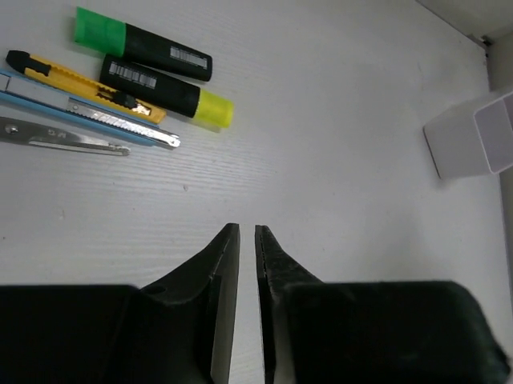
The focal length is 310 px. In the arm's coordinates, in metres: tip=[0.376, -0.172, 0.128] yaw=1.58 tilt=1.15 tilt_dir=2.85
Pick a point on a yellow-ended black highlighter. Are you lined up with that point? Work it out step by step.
Yellow-ended black highlighter: pixel (167, 93)
Where the gripper would land, going straight down: (169, 239)
Gap right in the image ≈ -0.012 m
Gap up in the image ≈ 0.112 m
Image right, in the arm's axes = (cos(yaw), sin(yaw)) = (cos(1.58), sin(1.58)) = (-0.009, 1.000)
Image up, in the arm's axes = (-sin(yaw), cos(yaw)) = (-1.000, -0.009)
Move = gap right × image right + gap up × image up = -0.012 × (-0.009, 1.000) + 0.112 × (-1.000, -0.009) = (-0.112, -0.013) m
New position = tip + move = (0.376, -0.172) + (-0.112, -0.013) = (0.264, -0.185) m
Length of the move = √((-0.112)² + (-0.013)²) = 0.113 m
Lined up (within 0.02 m)? 0.113 ≥ 0.02, so no
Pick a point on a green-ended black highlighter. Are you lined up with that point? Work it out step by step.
Green-ended black highlighter: pixel (143, 45)
Where the gripper would land, going straight down: (169, 239)
Gap right in the image ≈ -0.033 m
Gap up in the image ≈ 0.144 m
Image right, in the arm's axes = (cos(yaw), sin(yaw)) = (cos(1.58), sin(1.58)) = (-0.009, 1.000)
Image up, in the arm's axes = (-sin(yaw), cos(yaw)) = (-1.000, -0.009)
Move = gap right × image right + gap up × image up = -0.033 × (-0.009, 1.000) + 0.144 × (-1.000, -0.009) = (-0.144, -0.034) m
New position = tip + move = (0.376, -0.172) + (-0.144, -0.034) = (0.232, -0.206) m
Length of the move = √((-0.144)² + (-0.034)²) = 0.148 m
Lined up (within 0.02 m)? 0.148 ≥ 0.02, so no
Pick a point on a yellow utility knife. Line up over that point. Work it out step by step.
Yellow utility knife: pixel (86, 84)
Where the gripper would land, going straight down: (169, 239)
Gap right in the image ≈ -0.067 m
Gap up in the image ≈ 0.109 m
Image right, in the arm's axes = (cos(yaw), sin(yaw)) = (cos(1.58), sin(1.58)) = (-0.009, 1.000)
Image up, in the arm's axes = (-sin(yaw), cos(yaw)) = (-1.000, -0.009)
Move = gap right × image right + gap up × image up = -0.067 × (-0.009, 1.000) + 0.109 × (-1.000, -0.009) = (-0.108, -0.068) m
New position = tip + move = (0.376, -0.172) + (-0.108, -0.068) = (0.268, -0.240) m
Length of the move = √((-0.108)² + (-0.068)²) = 0.128 m
Lined up before the move (within 0.02 m)? 0.128 ≥ 0.02, so no
